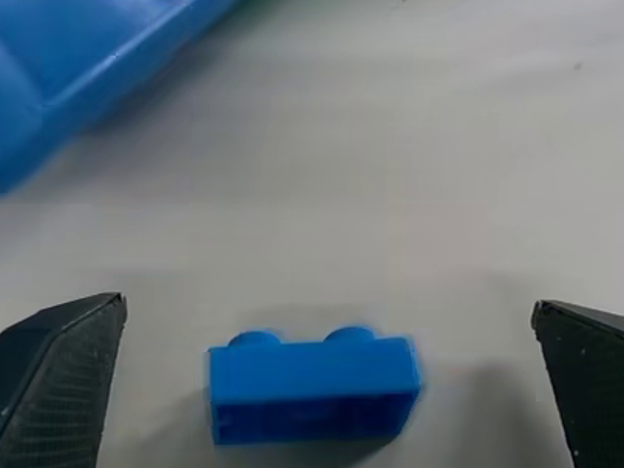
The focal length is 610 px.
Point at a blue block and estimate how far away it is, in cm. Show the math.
Location: (345, 386)
Endpoints: (208, 389), (420, 380)
Apparent size = √((420 − 208)² + (389 − 380)²) = 212 px
Actual size ≈ 3.1 cm
Distance from the camera = focal length × actual size ÷ apparent size = 610 × 3.1 ÷ 212 = 8.9 cm
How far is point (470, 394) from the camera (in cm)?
10.5
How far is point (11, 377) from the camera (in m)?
0.067
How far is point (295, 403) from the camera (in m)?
0.091
